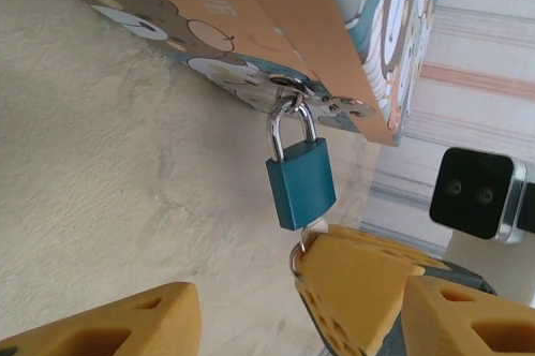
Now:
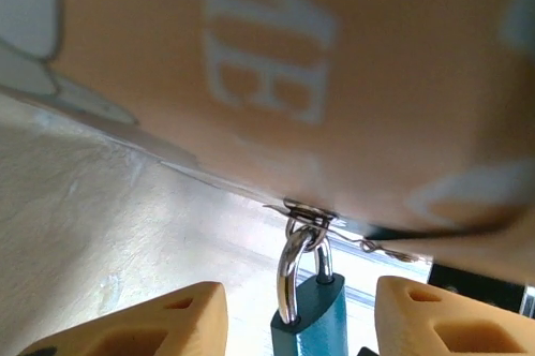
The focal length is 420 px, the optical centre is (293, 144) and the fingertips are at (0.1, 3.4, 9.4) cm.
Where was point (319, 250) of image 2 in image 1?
[301, 113]
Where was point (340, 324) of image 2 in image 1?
[323, 168]
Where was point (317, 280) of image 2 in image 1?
[305, 141]
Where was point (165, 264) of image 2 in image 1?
[208, 157]
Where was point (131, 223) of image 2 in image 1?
[174, 113]
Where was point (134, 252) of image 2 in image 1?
[179, 138]
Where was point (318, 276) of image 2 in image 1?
[306, 138]
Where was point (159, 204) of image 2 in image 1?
[195, 105]
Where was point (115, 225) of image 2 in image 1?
[161, 111]
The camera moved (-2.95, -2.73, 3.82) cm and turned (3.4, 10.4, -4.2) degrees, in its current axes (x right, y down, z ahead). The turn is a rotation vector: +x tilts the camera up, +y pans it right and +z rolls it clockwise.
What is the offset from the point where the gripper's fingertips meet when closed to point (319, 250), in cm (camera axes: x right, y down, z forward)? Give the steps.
In image 1: (301, 113)
Lens distortion: small
Corrected for the turn = (301, 113) rotated by (-3.4, -10.4, 4.2) degrees = (226, 136)
Shift in y = 136 − 250 = -114 px
Pixels from centre = 136 − 144 = -8 px
Depth = (focal length × move down − pixels from centre × move ahead) / shift = (420 × (-2.73) − (-8) × 3.82) / (-114) = (-1146.6 − (-30.56)) / (-114) = -1116.04 / (-114) = 9.8 cm
Right of the camera = (x − centre x) × depth / focal length = (319 − 293) × 9.8 / 420 = 0.6 cm
Down from the camera = (y − centre y) × depth / focal length = (250 − 144) × 9.8 / 420 = 2.5 cm
From the fingertips = (right, down, depth) − fingertips = (0.6, 2.5, 9.8) − (0.1, 3.4, 9.4) = (0.5, -0.9, 0.4) cm
Would closing now pinch that exact spot? maybe
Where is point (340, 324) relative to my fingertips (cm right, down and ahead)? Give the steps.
In image 1: (323, 168)
Lens distortion: small
Corrected for the turn = (323, 168) rotated by (-3.4, -10.4, 4.2) degrees = (244, 193)
Shift in y = 193 − 324 = -131 px
Pixels from centre = 193 − 144 = 49 px
Depth = (focal length × move down − pixels from centre × move ahead) / shift = (420 × (-2.73) − 49 × 3.82) / (-131) = (-1146.6 − 187.18) / (-131) = -1333.78 / (-131) = 10.2 cm
Right of the camera = (x − centre x) × depth / focal length = (340 − 293) × 10.2 / 420 = 1.1 cm
Down from the camera = (y − centre y) × depth / focal length = (324 − 144) × 10.2 / 420 = 4.4 cm
From the fingertips = (right, down, depth) − fingertips = (1.1, 4.4, 10.2) − (0.1, 3.4, 9.4) = (1.0, 1.0, 0.8) cm
Would closing now pinch that exact spot? maybe
